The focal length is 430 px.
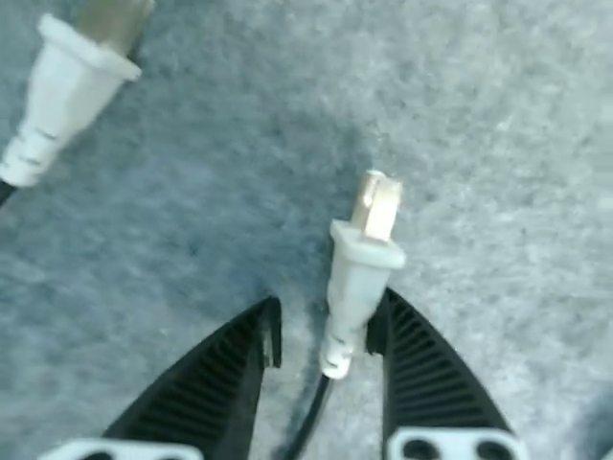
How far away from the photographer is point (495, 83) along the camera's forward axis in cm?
10.9

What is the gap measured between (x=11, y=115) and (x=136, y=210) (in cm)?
3.7

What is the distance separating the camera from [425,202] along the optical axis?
0.382 feet

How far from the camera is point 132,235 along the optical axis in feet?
0.39

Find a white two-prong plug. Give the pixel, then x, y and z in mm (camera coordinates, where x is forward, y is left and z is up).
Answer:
(359, 269), at (103, -10, -9)

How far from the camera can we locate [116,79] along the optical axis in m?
0.10

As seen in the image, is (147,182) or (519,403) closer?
(147,182)

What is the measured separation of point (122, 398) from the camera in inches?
5.15

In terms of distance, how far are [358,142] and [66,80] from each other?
7.0 centimetres

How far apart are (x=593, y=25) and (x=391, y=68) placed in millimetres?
50

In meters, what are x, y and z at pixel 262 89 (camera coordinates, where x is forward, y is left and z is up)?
(0.108, 0.013, 0.035)

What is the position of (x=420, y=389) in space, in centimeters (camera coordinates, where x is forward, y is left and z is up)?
(9.1, -2.2, -3.3)

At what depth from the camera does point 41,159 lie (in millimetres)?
108

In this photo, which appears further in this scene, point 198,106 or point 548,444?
point 548,444

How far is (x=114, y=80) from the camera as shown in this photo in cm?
10.4

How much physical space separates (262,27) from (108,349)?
3.88 inches

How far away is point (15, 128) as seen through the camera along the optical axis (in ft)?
0.36
